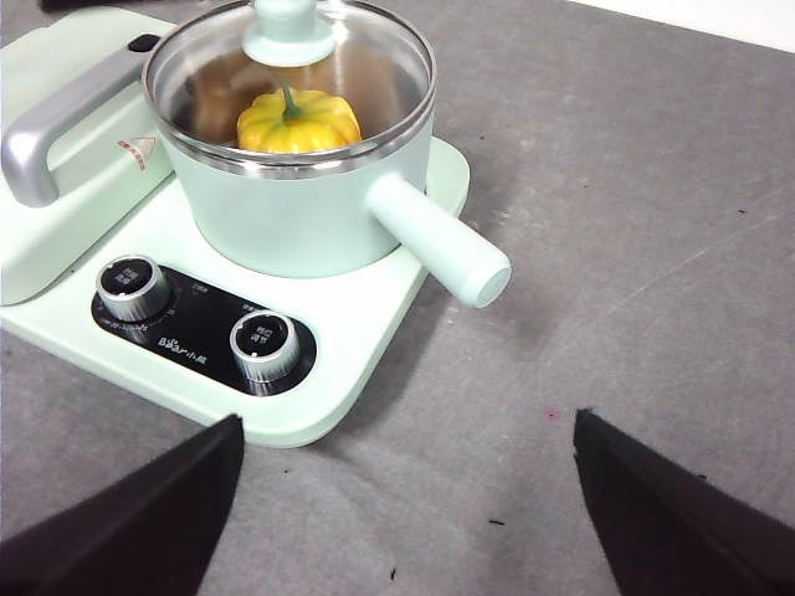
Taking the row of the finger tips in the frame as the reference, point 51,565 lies below it.
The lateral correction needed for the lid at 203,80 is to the left.
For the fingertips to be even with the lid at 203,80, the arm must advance 26.4 centimeters.
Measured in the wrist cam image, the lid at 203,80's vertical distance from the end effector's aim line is 7.1 centimeters up.
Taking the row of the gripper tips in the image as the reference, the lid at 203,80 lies above it.
